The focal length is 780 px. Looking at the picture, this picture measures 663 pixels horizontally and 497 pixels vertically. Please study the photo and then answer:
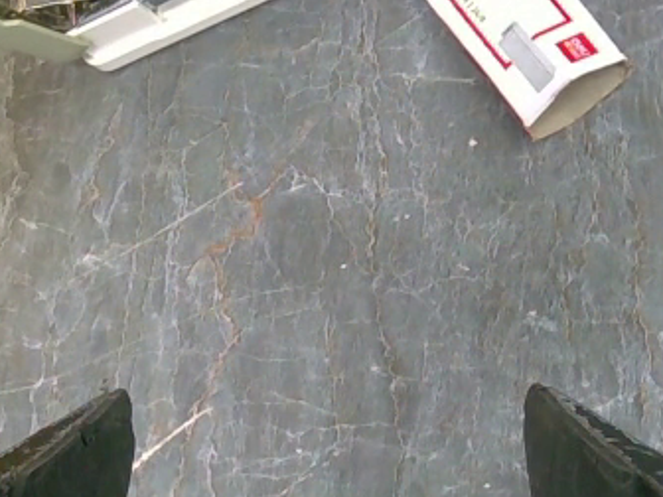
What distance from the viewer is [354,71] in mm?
300

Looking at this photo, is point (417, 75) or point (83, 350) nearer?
point (417, 75)

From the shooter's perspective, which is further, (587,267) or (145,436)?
(145,436)

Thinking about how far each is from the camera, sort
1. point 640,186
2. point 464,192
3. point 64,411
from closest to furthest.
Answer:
point 640,186, point 464,192, point 64,411

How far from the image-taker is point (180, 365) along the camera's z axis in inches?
11.97

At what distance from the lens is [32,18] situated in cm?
31.7

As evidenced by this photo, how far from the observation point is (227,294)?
302 mm

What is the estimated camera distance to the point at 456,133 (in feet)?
0.908

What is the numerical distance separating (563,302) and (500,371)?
3.0 centimetres

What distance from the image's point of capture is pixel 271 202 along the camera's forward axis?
0.992 feet

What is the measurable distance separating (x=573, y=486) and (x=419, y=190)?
173 millimetres

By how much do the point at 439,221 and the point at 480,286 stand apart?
0.092ft

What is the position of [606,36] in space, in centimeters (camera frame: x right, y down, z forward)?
(8.6, -6.6, 24.6)

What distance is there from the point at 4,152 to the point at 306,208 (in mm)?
165

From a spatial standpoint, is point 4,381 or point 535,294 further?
point 4,381

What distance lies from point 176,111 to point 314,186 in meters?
0.076

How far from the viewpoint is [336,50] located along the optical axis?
1.000ft

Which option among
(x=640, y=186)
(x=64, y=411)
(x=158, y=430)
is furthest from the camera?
(x=64, y=411)

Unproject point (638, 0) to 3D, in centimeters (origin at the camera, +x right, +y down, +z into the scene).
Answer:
(10.1, -8.2, 26.0)

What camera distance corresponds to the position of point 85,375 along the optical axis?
322 millimetres

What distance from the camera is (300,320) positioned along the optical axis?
28.6cm

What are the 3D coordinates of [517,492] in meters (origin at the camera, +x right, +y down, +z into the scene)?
(0.060, 0.078, 0.242)
